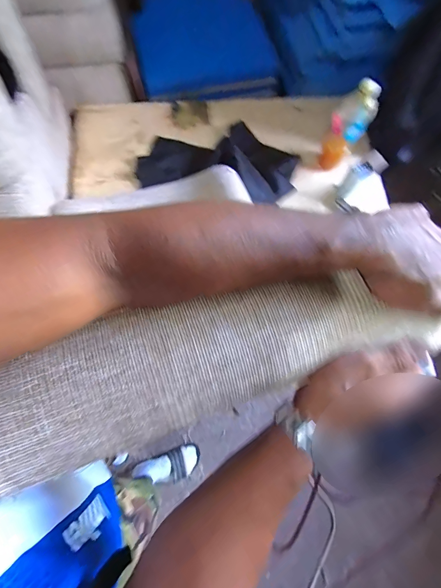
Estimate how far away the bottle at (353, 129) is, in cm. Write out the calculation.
Edges: (379, 85), (317, 162)
True span ≈ 28.1 cm
Span in the image = √((379 - 317)² + (162 - 85)²) = 99 px
Focal length ≈ 310 px
Distance = focal length · true span / span in the image = 310 · 28.1 / 99 = 88.0 cm
